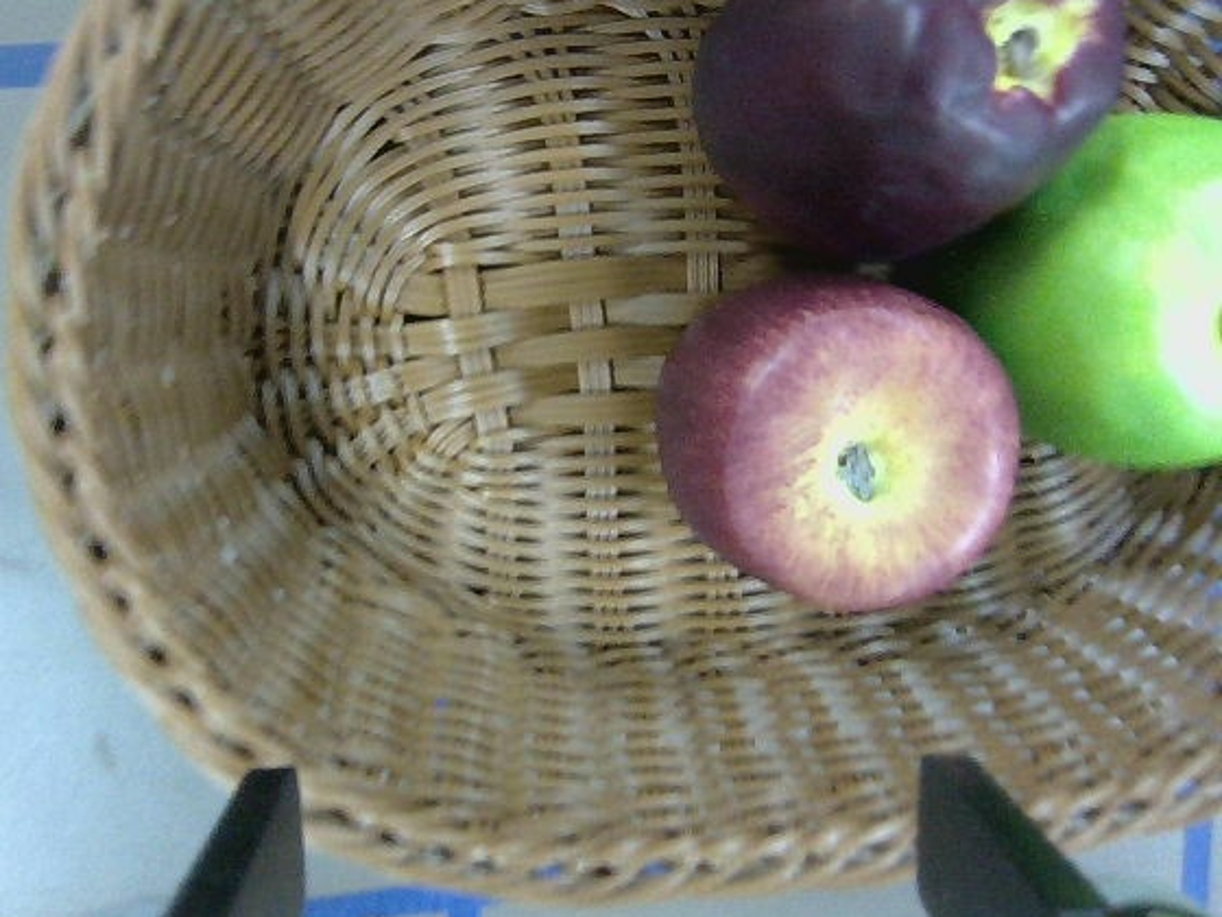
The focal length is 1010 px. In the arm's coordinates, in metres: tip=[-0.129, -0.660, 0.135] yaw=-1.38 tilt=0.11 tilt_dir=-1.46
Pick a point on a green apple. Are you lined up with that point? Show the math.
Green apple: pixel (1087, 287)
Where the gripper would land: (529, 597)
Offset right in the image ≈ 0.109 m
Offset up in the image ≈ 0.079 m
Image right, in the arm's axes = (cos(yaw), sin(yaw)) = (cos(-1.38), sin(-1.38)) = (0.190, -0.982)
Image up, in the arm's axes = (-sin(yaw), cos(yaw)) = (0.982, 0.190)
Move = offset right · image right + offset up · image up = 0.109 · (0.190, -0.982) + 0.079 · (0.982, 0.190) = (0.098, -0.092) m
Target = tip + move = (-0.129, -0.660) + (0.098, -0.092) = (-0.031, -0.752) m
Distance to move = √(0.098² + (-0.092)²) = 0.134 m
Lined up (within 0.02 m)? 0.134 ≥ 0.02, so no
